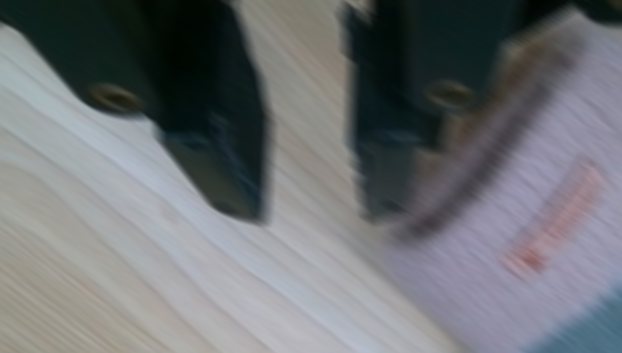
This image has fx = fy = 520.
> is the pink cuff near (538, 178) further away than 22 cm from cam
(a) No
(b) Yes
a
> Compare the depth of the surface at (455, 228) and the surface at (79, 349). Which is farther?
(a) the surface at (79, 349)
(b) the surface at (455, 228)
a
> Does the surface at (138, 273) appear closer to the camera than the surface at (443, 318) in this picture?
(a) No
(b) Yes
a
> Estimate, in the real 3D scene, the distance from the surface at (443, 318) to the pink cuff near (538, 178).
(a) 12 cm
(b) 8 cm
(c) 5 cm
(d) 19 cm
c
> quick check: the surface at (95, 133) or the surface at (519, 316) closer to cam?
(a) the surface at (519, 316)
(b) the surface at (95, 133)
a
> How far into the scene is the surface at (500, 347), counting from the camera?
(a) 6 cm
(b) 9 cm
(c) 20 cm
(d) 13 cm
d
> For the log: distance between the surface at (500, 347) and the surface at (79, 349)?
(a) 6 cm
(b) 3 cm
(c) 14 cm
c
